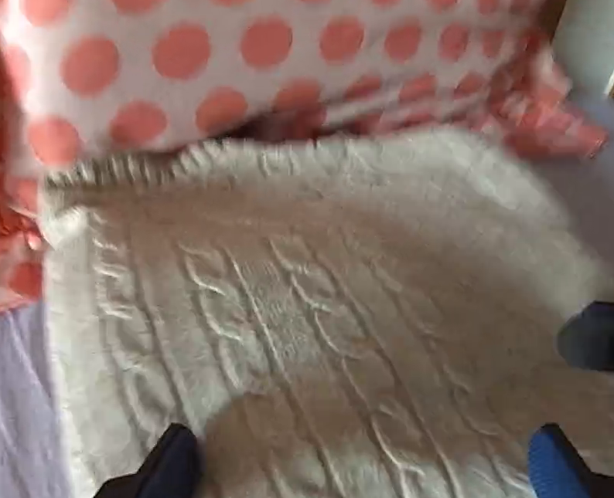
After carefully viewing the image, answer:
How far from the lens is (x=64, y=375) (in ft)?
0.476

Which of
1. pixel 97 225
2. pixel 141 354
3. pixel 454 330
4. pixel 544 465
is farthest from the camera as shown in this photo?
pixel 97 225

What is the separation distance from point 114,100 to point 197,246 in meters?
0.099

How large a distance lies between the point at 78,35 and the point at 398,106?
0.712 ft

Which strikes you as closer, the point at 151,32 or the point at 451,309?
the point at 451,309

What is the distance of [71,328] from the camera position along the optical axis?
0.157m

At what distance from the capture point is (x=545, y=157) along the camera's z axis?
349mm

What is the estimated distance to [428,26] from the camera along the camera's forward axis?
284mm

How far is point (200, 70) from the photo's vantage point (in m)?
0.235

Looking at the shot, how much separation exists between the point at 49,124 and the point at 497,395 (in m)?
0.241

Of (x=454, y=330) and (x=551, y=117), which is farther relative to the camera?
(x=551, y=117)

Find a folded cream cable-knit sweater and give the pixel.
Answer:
(306, 346)

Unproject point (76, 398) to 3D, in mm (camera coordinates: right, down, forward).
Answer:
(-77, 46, 137)

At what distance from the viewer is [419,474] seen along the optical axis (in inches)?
5.00

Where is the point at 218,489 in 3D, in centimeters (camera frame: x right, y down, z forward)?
(-2.6, 6.6, 11.9)

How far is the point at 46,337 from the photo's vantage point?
19.8 cm

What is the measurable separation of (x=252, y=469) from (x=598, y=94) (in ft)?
1.923

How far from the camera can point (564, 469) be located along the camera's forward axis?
8.5 cm
